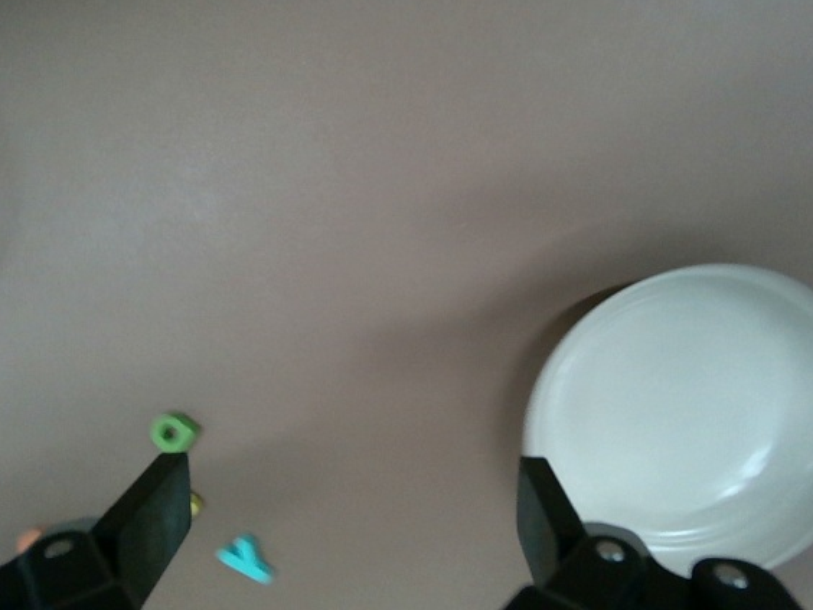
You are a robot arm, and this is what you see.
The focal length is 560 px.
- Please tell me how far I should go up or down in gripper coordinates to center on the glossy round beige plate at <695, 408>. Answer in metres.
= 0.048 down
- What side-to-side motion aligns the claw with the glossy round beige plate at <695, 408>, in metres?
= 0.196 to the right
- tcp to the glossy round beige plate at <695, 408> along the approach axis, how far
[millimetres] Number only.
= 170
